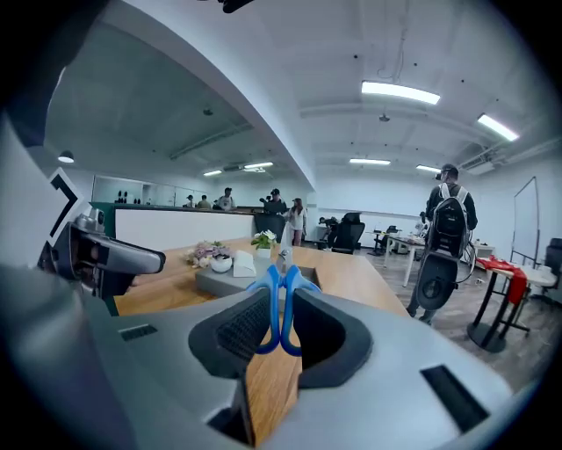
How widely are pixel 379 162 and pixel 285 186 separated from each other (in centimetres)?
352.1

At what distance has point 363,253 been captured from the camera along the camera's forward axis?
12.575ft

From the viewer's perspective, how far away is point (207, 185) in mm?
5936

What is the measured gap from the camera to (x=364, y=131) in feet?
9.156

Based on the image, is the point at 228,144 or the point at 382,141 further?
the point at 228,144

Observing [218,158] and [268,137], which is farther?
[218,158]

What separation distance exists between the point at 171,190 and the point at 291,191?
199.98 inches

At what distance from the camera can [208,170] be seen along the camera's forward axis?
543.6 centimetres

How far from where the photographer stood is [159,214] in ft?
1.637

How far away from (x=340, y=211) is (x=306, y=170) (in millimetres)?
2190

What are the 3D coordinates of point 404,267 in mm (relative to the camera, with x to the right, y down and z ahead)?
(3021, 1062, 2537)

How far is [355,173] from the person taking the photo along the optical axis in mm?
4422

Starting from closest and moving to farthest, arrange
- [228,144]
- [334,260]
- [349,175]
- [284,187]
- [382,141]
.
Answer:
1. [334,260]
2. [382,141]
3. [228,144]
4. [349,175]
5. [284,187]

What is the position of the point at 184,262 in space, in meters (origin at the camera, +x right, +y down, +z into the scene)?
(-0.401, 0.154, 0.464)

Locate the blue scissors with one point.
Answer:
[270, 282]

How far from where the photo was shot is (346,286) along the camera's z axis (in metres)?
0.423

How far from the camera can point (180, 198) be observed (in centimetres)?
479.7

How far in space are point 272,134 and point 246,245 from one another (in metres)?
1.630
